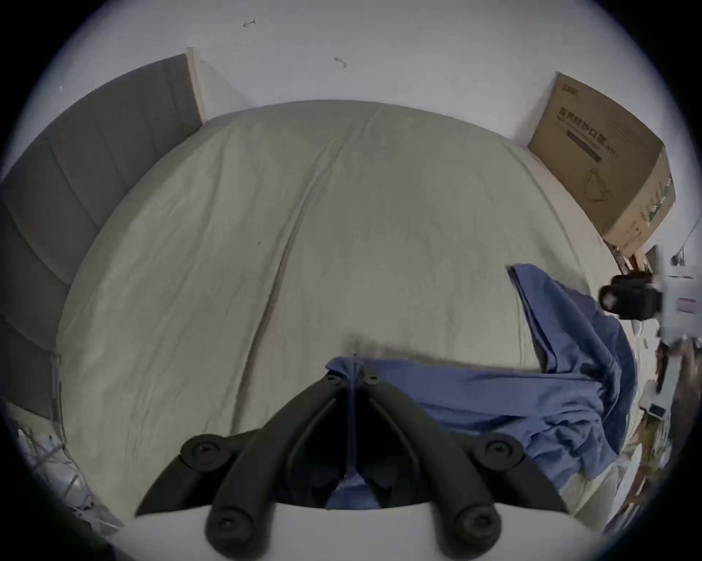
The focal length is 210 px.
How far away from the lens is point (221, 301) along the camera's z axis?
174 mm

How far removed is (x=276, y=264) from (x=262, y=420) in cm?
14.3

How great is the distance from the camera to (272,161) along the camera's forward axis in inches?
11.94

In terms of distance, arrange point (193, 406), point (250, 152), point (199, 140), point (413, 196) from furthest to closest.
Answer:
point (199, 140)
point (250, 152)
point (413, 196)
point (193, 406)

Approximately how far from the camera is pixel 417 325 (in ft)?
0.571

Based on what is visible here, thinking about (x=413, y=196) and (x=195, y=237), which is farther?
(x=413, y=196)

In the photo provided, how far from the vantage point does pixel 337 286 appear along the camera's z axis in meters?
0.189

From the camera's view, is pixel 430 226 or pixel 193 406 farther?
pixel 430 226

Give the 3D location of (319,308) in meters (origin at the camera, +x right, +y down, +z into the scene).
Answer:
(-0.028, 0.024, 0.177)

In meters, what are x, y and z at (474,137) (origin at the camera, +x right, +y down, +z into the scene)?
(0.389, -0.456, 0.480)

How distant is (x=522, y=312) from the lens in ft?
0.604

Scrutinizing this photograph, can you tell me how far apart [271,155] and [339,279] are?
0.965 feet

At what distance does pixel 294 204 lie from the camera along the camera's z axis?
0.243 m

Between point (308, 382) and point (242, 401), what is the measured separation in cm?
5.7

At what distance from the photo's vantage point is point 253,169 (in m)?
0.291

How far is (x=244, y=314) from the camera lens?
169mm

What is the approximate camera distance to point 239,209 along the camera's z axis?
0.781ft

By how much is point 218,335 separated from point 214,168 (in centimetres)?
32.7

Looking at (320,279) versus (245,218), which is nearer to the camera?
(320,279)

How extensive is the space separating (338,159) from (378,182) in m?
0.093

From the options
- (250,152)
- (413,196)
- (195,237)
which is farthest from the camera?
(250,152)

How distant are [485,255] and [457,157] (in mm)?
283

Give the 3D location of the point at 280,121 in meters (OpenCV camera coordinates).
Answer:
(-0.191, -0.436, 0.434)
